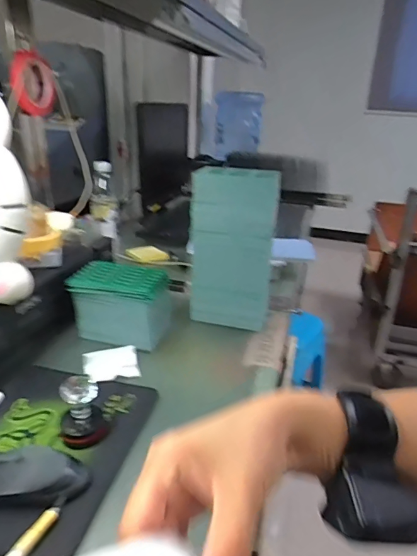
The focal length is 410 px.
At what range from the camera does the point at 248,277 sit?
709 millimetres

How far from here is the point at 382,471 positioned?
0.847 feet

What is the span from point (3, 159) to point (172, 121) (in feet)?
3.58

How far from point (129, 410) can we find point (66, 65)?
1.68 metres

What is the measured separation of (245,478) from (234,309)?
0.52 metres

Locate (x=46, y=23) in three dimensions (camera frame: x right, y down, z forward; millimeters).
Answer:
(-652, -1022, 1658)

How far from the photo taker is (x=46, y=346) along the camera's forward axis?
669 mm

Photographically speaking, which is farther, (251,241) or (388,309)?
(388,309)

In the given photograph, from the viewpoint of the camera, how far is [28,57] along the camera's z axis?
81.1cm

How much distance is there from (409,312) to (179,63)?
1.40 m

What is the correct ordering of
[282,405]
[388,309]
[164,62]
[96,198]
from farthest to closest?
[164,62], [388,309], [96,198], [282,405]

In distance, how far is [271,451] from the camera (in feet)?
0.78

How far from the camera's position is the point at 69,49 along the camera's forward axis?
1.72 meters

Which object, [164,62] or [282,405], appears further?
[164,62]

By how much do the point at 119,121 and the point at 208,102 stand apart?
44.3 cm

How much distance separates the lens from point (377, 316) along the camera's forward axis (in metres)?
1.55

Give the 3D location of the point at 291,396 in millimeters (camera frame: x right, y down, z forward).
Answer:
(53, 76, 266)

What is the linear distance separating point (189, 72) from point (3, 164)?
1.53 metres

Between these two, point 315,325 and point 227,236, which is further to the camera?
point 315,325

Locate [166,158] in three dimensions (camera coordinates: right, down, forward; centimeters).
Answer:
(-15.7, -44.7, 154.3)

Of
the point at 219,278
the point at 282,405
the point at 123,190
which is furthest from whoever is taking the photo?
the point at 123,190

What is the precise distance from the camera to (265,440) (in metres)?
0.24

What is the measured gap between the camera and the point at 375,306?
5.074 feet
